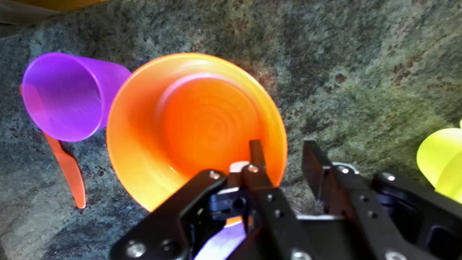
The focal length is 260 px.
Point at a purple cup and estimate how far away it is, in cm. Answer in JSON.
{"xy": [71, 85], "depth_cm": 27.3}
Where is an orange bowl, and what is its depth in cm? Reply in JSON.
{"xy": [193, 107], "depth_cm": 20.3}
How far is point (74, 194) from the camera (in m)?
0.35
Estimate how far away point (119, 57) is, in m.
0.30
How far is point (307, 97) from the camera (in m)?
0.28
